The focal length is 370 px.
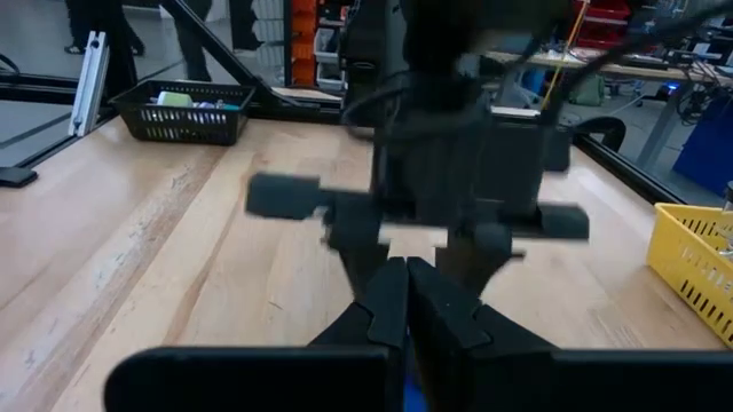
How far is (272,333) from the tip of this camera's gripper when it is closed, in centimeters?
17.2

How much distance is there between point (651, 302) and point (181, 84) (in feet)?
1.986

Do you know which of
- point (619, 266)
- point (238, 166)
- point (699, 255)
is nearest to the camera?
point (699, 255)

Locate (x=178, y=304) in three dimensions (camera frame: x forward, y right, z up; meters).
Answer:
(0.261, -0.136, -0.070)

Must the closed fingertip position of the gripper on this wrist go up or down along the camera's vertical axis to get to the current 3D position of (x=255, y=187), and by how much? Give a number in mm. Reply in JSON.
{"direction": "up", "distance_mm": 27}

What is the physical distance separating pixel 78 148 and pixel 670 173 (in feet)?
10.282

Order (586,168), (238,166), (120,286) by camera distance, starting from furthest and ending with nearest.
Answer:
(586,168) > (238,166) > (120,286)

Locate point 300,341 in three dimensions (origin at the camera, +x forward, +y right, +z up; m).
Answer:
(0.244, -0.046, -0.090)

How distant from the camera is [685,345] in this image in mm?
271

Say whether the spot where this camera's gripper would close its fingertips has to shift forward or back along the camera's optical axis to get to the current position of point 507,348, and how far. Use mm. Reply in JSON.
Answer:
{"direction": "back", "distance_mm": 52}

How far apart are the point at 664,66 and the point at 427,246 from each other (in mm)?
2347

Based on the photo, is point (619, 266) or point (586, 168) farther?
point (586, 168)

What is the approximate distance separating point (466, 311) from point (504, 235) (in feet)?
0.418

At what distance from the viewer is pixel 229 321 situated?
254 millimetres

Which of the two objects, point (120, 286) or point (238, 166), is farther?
point (238, 166)

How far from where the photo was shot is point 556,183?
1.581 feet

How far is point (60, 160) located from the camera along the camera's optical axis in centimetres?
41.6

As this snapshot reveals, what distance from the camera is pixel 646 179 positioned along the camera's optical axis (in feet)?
1.592

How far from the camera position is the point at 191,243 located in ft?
1.043

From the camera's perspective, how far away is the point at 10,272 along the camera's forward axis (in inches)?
10.65

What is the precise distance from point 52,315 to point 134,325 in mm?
55

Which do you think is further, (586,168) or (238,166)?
(586,168)

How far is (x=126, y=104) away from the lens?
0.445m

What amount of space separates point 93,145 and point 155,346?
0.344 metres

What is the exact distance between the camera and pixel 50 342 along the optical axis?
0.742ft

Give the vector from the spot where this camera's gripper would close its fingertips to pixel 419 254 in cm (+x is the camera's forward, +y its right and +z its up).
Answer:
(22.3, 3.4, -2.5)

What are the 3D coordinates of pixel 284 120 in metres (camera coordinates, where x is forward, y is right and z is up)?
(0.585, -0.135, 0.134)
